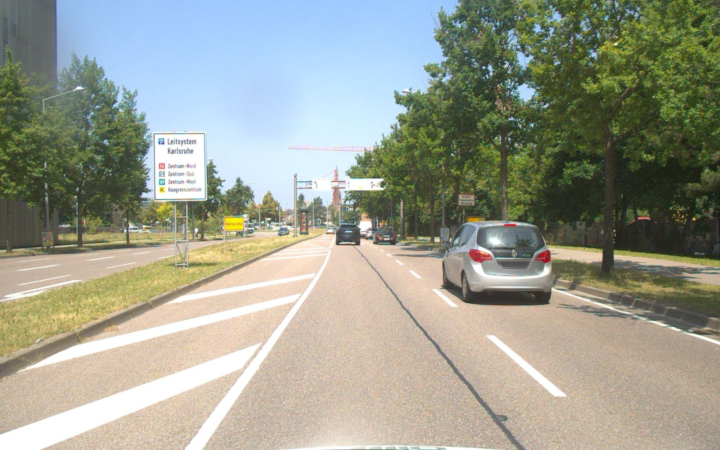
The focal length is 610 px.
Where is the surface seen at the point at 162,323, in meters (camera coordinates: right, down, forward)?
(-3.05, 1.45, 9.07)

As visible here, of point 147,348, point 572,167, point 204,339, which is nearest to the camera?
point 147,348

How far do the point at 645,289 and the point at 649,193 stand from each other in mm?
21540

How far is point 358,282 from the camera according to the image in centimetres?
1570

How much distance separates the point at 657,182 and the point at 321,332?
30.7 metres

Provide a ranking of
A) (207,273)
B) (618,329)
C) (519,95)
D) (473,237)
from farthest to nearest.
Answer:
(519,95)
(207,273)
(473,237)
(618,329)

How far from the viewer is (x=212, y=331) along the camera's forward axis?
8444mm

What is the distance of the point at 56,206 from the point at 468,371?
46460mm

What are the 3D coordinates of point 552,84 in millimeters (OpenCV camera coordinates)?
(5373, -3755, 17403)

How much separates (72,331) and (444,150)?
29.0 metres

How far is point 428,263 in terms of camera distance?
23.3 metres

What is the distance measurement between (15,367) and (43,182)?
37.5 meters

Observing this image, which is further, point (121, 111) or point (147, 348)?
point (121, 111)

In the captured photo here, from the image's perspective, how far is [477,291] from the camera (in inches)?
443

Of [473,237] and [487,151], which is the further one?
[487,151]

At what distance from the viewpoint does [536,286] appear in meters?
11.0

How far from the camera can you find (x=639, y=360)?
6.82 meters

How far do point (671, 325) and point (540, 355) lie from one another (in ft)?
11.0

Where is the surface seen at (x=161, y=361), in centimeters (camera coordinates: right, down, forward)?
(-222, 145, 657)

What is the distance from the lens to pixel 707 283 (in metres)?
13.8

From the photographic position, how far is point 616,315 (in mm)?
10138

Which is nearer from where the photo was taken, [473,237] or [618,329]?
[618,329]

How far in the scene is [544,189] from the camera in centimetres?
4064
